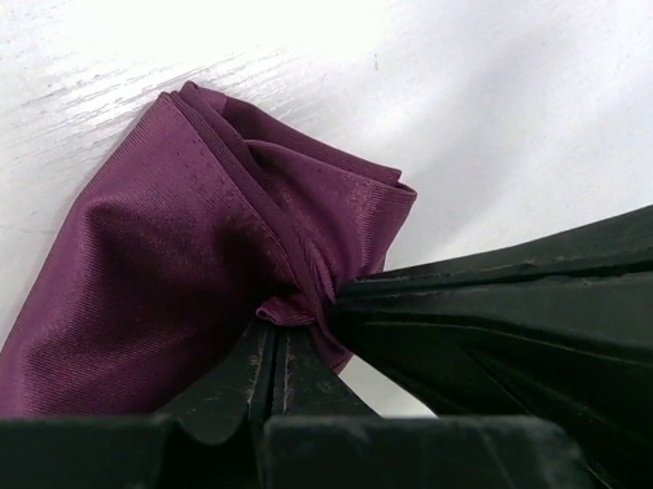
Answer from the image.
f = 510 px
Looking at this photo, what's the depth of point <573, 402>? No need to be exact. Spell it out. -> eight centimetres
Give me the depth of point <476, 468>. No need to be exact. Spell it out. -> three centimetres
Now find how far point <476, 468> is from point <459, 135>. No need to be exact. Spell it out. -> seventeen centimetres
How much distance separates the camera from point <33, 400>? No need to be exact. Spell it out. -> eleven centimetres
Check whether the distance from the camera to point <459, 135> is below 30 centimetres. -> yes
